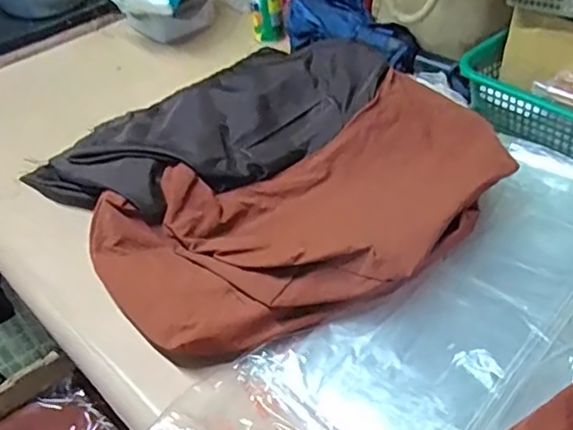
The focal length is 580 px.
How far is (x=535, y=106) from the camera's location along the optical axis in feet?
2.383

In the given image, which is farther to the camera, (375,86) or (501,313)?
(375,86)

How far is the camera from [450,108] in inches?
26.58

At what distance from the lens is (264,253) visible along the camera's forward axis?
56.7 cm

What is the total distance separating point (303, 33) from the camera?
96.1 cm

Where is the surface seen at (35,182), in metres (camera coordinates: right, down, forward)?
(-0.306, -0.035, 0.742)

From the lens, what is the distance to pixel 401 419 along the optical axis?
455 mm

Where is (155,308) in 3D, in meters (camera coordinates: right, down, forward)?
(-0.120, 0.089, 0.542)

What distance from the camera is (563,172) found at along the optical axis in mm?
684

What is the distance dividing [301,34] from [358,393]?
652 millimetres

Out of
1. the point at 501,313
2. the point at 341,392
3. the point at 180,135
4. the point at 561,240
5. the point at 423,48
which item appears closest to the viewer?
the point at 341,392

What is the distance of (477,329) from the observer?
1.689 feet

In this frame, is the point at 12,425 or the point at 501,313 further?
the point at 12,425

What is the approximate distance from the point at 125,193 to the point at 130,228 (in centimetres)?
4.4

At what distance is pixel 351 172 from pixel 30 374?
0.457m

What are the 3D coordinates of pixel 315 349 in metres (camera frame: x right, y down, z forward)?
(0.026, 0.120, 0.503)

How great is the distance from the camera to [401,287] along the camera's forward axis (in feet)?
1.792

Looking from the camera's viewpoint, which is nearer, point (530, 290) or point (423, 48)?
point (530, 290)

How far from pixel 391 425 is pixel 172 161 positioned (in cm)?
36.1

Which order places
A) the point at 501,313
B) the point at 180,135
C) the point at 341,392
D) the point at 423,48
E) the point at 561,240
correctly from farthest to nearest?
the point at 423,48, the point at 180,135, the point at 561,240, the point at 501,313, the point at 341,392

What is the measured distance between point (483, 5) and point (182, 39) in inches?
19.94

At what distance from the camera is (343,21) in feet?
3.049

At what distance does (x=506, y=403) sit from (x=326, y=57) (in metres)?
0.480
